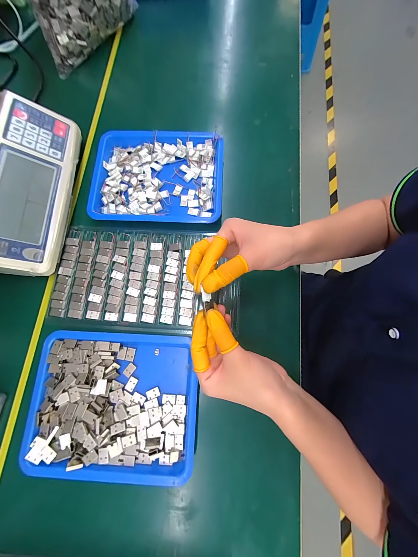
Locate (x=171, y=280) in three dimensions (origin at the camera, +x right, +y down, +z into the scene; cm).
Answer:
(-5.9, 0.3, 34.1)

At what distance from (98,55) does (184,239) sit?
48.8 cm

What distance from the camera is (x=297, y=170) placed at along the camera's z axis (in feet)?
1.28

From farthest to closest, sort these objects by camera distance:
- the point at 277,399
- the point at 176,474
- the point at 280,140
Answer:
the point at 280,140 > the point at 176,474 > the point at 277,399

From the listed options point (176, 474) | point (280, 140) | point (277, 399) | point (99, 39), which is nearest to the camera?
point (277, 399)

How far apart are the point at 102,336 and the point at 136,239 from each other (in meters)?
0.16

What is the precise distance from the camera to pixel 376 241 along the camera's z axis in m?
0.31

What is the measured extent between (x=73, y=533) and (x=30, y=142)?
55.6 cm

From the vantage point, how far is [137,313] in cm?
33.2

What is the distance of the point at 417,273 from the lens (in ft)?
0.69

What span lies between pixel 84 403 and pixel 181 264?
23.2 centimetres

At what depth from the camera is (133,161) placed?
39.1 centimetres

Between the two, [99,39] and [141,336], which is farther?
[99,39]

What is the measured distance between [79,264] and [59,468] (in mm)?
270

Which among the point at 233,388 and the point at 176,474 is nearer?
the point at 233,388

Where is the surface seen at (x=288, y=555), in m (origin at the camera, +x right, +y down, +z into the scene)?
(0.095, 0.333, 0.263)

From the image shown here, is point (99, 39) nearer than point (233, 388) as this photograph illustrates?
No

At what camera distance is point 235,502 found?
0.28m

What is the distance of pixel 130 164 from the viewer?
0.39 metres

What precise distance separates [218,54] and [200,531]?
81.1cm

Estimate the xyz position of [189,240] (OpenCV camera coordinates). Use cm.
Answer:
(-3.1, -6.3, 35.7)

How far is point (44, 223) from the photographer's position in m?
0.34

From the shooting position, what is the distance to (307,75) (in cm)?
148.7
